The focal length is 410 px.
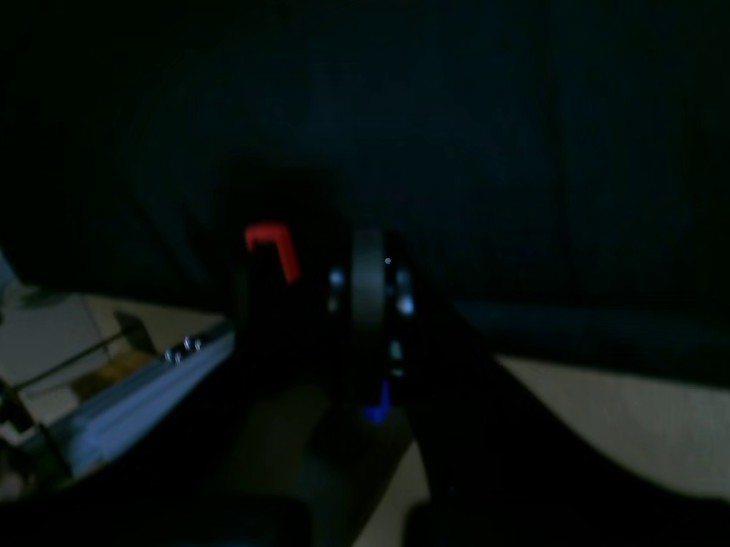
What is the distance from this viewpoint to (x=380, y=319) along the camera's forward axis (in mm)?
87

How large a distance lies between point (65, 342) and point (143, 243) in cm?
313.3

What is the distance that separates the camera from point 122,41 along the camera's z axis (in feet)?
0.809

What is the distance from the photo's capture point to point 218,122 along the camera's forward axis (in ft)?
0.715

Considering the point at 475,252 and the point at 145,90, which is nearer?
the point at 475,252

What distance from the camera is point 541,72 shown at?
0.114m

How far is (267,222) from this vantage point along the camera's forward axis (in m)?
0.223

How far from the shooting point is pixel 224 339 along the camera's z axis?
0.559 metres

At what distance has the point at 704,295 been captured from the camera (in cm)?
11.2

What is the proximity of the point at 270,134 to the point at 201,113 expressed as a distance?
0.056m

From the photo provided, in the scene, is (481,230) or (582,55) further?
(481,230)

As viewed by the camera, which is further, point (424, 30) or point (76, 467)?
point (76, 467)

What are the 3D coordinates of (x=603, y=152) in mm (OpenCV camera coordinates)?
(65, -33, 112)

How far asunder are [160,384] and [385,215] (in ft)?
1.440

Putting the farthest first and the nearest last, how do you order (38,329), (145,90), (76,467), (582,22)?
(38,329) → (76,467) → (145,90) → (582,22)

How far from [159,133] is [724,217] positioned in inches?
11.00

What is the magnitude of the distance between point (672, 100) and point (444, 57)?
0.063 metres

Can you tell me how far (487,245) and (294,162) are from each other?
99 mm

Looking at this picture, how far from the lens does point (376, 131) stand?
0.515 feet

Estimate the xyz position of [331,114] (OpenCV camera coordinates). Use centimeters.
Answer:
(-1.4, -6.5, 16.8)

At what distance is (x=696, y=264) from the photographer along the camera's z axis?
4.32 inches

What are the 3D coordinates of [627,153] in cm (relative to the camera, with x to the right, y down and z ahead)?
(6.9, -3.2, 10.9)

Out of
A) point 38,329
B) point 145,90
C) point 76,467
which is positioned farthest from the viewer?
point 38,329
